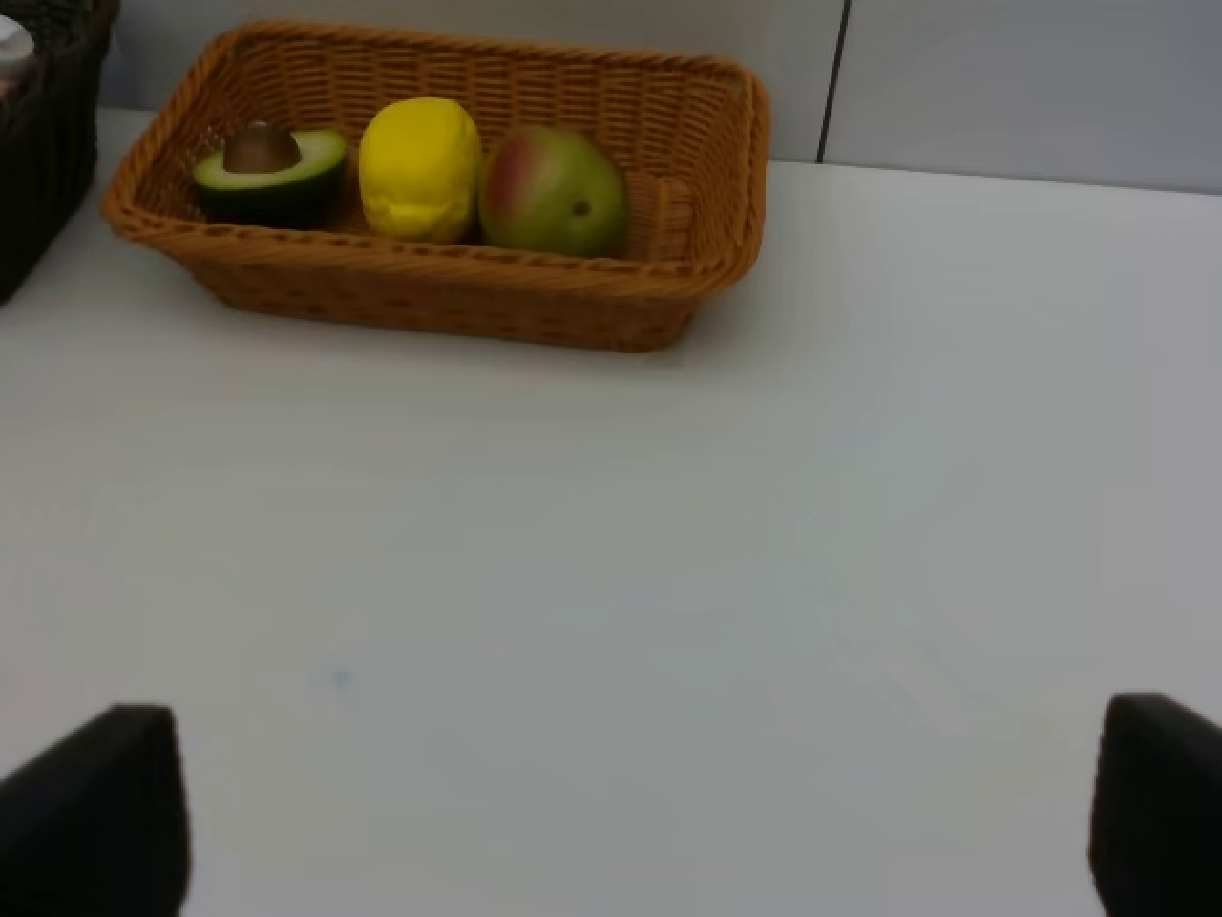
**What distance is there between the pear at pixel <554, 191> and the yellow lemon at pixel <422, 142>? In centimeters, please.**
7.1 cm

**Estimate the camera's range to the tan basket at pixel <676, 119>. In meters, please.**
0.604 m

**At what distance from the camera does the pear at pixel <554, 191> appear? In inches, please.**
19.4 in

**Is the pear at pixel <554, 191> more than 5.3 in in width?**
No

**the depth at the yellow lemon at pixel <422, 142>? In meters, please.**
0.518 m

